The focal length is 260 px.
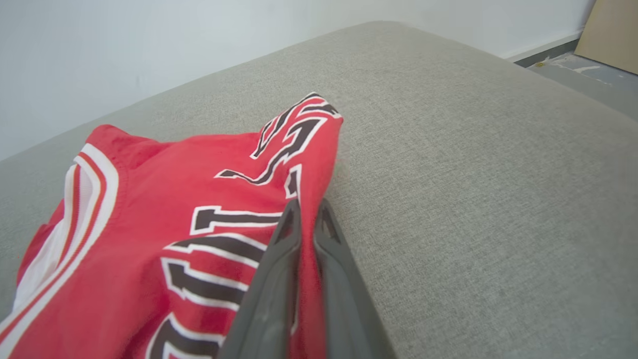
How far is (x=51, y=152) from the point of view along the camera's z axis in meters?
0.305

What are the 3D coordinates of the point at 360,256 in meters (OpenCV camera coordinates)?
(0.023, 0.042, 0.135)

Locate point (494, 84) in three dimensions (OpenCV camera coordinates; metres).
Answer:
(0.152, -0.082, 0.222)

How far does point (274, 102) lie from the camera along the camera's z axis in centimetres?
26.6

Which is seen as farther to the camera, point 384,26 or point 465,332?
point 384,26

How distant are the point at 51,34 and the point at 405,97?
2.021 feet

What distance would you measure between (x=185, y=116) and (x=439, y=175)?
26.2 cm

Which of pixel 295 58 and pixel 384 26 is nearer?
pixel 295 58

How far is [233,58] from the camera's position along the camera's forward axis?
55.2cm

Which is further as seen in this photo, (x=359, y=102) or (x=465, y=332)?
(x=359, y=102)

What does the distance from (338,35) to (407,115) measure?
263 mm

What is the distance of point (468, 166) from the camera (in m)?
0.163

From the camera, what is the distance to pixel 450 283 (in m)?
0.118

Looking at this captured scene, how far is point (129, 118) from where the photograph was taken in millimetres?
315

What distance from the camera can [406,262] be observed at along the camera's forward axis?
12.9 centimetres

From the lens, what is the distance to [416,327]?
0.352 ft

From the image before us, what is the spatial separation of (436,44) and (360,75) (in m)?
0.110
